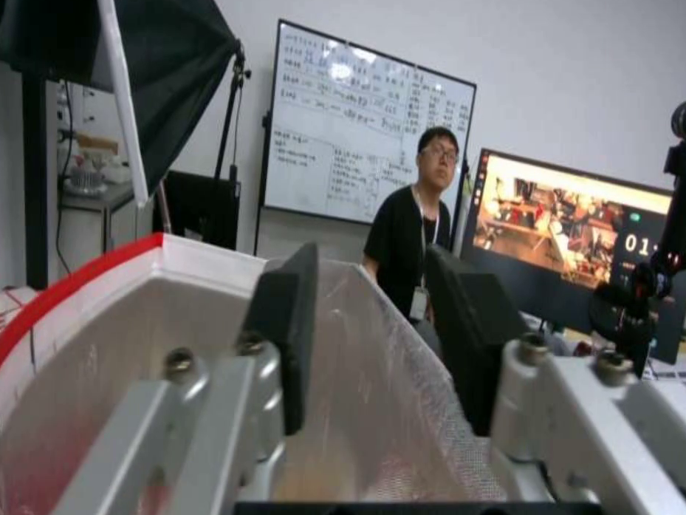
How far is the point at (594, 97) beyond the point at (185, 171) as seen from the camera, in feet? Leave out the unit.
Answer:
1.9
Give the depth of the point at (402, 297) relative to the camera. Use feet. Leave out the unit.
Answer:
5.9
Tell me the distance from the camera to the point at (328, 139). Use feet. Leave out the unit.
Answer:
8.0
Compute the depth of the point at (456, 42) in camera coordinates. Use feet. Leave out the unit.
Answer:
8.7
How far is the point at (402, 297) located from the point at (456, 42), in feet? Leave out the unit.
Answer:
5.6
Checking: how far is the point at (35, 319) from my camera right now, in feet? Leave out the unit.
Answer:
0.7
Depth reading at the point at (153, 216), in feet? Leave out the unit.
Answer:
7.9
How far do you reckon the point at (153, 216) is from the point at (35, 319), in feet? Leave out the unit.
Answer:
8.1
